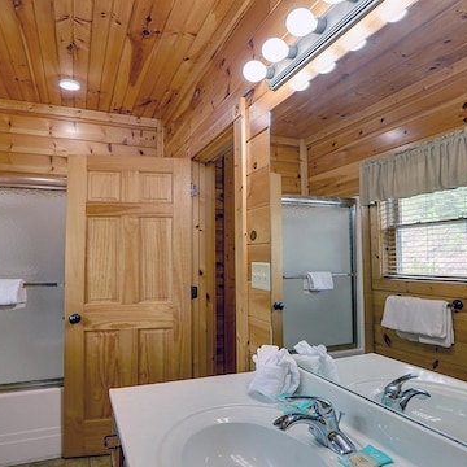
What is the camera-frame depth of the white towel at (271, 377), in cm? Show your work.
Edges: (272, 344), (272, 402)
Actual span across the line of sight ≈ 18.8 cm
Span in the image = 402 - 344 = 58 px
Focal length ≈ 380 px
Depth = focal length * actual span / span in the image = 380 * 18.8 / 58 = 123.2 cm
